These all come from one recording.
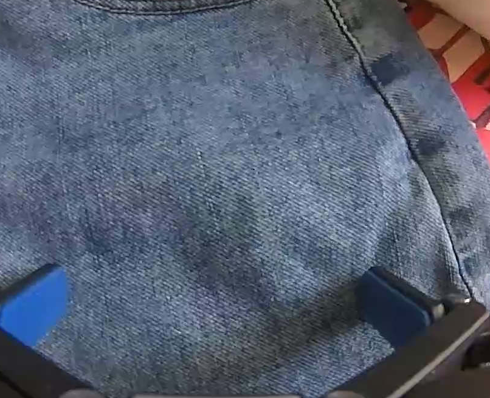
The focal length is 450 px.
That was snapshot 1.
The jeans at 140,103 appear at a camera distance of 16.4cm.
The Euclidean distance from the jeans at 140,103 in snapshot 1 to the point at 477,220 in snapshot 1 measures 14.0cm.
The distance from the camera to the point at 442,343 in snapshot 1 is 7.5cm.
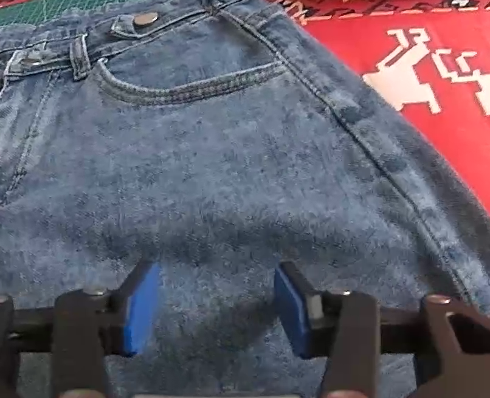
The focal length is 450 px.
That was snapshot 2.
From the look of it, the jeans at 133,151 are 22.9cm from the camera.
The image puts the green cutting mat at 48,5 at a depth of 38.1cm.
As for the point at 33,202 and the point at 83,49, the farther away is the point at 83,49.
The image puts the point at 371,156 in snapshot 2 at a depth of 20.8cm.
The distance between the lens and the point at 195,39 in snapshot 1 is 17.1cm.
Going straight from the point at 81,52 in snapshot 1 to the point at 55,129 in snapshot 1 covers 3.4cm.
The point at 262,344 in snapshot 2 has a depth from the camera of 16.4cm.
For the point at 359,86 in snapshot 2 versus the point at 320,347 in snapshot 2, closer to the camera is the point at 320,347 in snapshot 2.
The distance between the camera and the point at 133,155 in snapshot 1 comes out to 15.9cm.
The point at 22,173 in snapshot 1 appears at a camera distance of 15.2cm.
